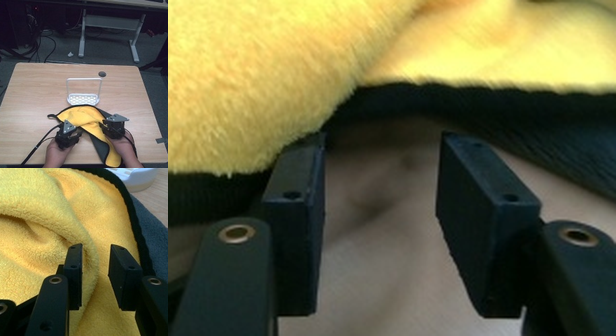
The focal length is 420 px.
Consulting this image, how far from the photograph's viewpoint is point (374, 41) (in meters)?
0.124

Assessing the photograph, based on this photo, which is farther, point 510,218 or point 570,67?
point 570,67

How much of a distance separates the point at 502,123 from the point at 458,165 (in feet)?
0.212

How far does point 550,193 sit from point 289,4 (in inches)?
3.92

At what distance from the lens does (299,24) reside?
0.111 metres

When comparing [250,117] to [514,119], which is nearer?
[250,117]

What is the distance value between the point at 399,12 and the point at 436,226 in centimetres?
6.5

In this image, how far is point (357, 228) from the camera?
121 millimetres

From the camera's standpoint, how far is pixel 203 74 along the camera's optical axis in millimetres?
104

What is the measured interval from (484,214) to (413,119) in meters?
0.072

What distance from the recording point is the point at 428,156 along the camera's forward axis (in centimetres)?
13.6

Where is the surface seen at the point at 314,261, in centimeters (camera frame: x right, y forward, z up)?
(-1.4, 7.5, -1.7)

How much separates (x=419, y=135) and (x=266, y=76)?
0.178ft

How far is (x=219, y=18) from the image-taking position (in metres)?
0.107

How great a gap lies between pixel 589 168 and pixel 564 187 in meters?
0.014

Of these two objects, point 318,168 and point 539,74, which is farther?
point 539,74

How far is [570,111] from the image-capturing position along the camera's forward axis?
6.23 inches

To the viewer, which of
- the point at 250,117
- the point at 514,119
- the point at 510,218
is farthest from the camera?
the point at 514,119

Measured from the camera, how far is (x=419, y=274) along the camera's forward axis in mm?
118

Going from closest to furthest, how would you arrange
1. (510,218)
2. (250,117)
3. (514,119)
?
(510,218) < (250,117) < (514,119)

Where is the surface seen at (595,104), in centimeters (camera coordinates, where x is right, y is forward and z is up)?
(7.3, 16.1, 2.4)

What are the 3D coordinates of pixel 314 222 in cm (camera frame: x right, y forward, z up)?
(-1.4, 7.6, -1.0)

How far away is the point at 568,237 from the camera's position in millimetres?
71
